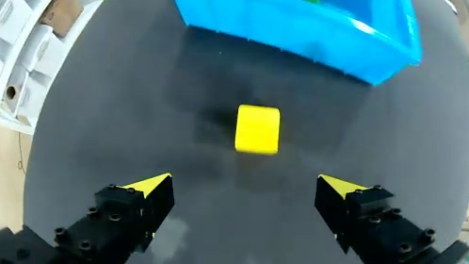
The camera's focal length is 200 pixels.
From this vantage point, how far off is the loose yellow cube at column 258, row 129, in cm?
14.0 cm
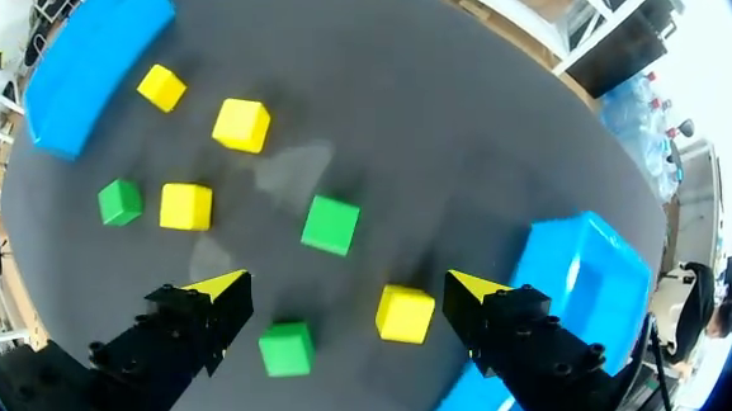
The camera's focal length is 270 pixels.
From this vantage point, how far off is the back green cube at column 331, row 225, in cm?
16.1 cm
